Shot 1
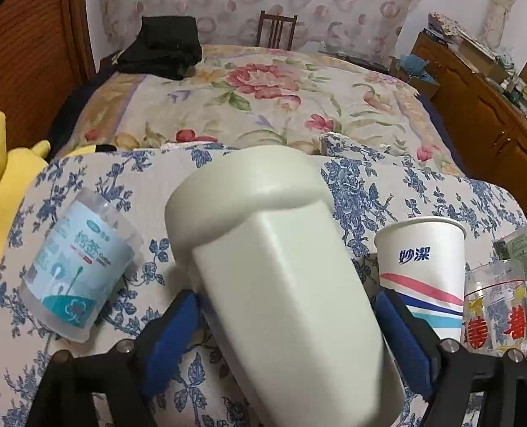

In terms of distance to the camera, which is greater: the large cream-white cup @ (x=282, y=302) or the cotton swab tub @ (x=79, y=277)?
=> The cotton swab tub
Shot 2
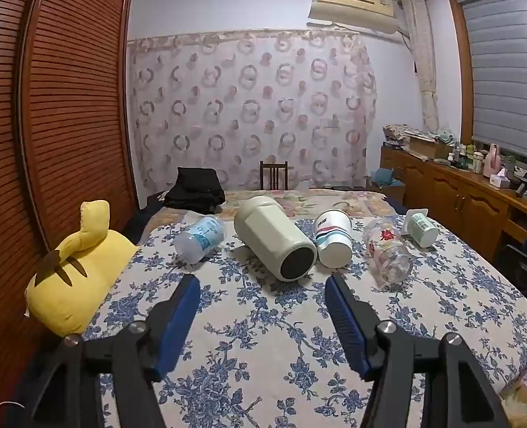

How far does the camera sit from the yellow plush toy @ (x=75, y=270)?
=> 47.1 cm
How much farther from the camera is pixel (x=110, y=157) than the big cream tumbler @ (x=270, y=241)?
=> 65.6 cm
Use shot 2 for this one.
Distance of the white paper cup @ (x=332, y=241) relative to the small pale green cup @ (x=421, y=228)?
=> 20.2 cm
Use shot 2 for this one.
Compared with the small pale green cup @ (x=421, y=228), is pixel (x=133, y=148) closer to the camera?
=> No
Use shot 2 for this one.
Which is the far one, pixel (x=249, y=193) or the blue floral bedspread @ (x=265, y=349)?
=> Pixel (x=249, y=193)
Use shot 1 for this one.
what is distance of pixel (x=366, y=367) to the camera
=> 7.6 cm
